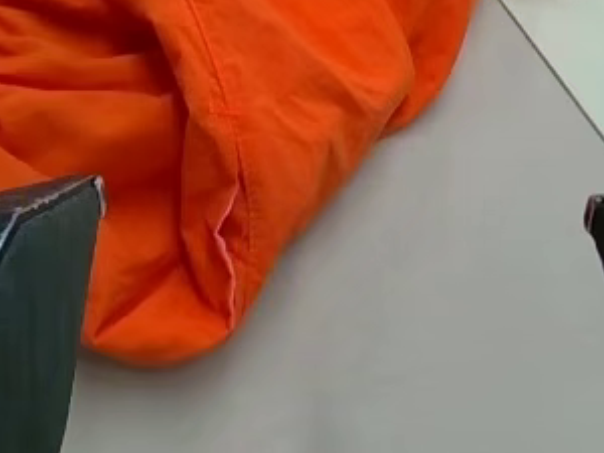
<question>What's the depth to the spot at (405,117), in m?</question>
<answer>About 0.338 m.</answer>
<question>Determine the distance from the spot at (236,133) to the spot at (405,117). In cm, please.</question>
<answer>Somewhere around 11.7 cm.</answer>
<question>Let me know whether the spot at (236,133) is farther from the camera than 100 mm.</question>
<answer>Yep.</answer>
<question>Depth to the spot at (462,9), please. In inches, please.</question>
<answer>Estimated at 14.0 in.</answer>
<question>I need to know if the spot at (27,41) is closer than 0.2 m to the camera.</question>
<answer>Nope.</answer>
